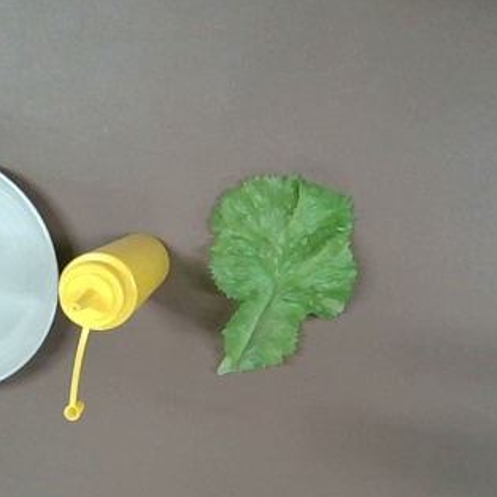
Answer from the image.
Ranking the yellow bottle and the leaf by distance from the camera, which comes out farther? Answer in a sentence.
=> Of the yellow bottle and the leaf, the camera is farther from the leaf.
How far should the jaws open to grab the leaf? In inches, please. Answer in a sentence.
=> The real width of the leaf is roughly 4.2 inches.
